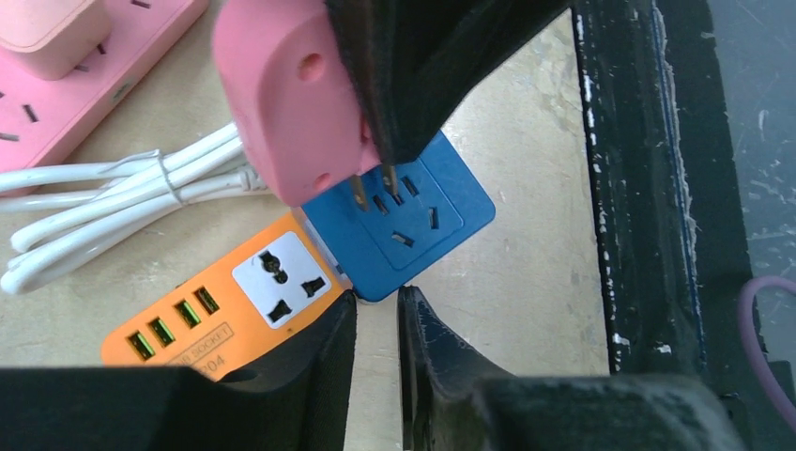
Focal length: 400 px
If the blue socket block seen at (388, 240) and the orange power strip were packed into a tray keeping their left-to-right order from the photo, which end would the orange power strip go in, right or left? left
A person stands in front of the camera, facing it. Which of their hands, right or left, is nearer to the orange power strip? right
